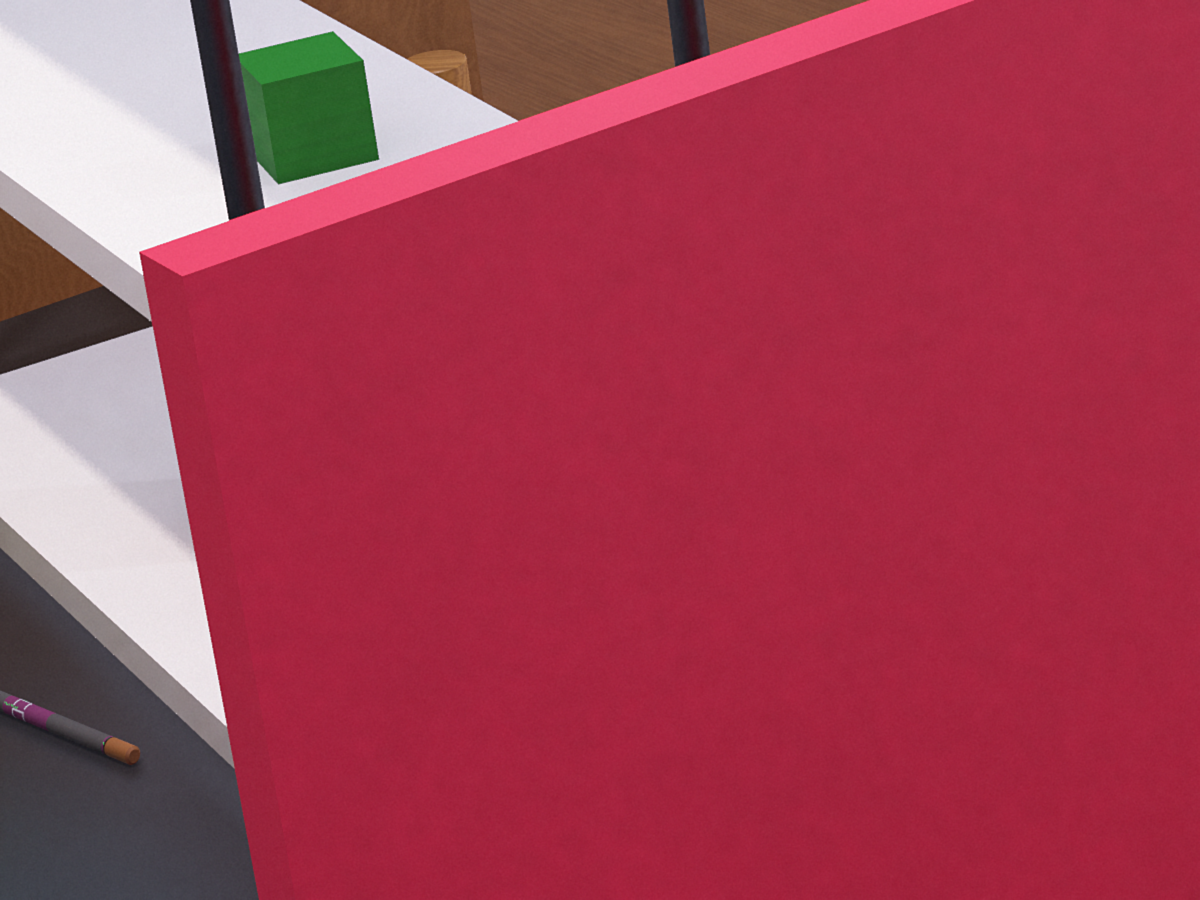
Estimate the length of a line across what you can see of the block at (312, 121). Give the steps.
Physical size ~ 5.2 cm
Edges: (296, 40), (323, 173)
Size in pixels = sqrt((323 - 296)**2 + (173 - 40)**2) = 136 px
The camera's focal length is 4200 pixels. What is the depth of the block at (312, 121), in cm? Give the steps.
Distance = focal length * physical size / size in pixels = 4200 * 5.2 / 136 = 160.6 cm
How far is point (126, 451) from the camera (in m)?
1.767
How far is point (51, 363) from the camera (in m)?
1.864
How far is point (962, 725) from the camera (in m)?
1.028
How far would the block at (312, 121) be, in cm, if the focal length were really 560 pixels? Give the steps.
Distance = focal length * physical size / size in pixels = 560 * 5.2 / 136 = 21.4 cm
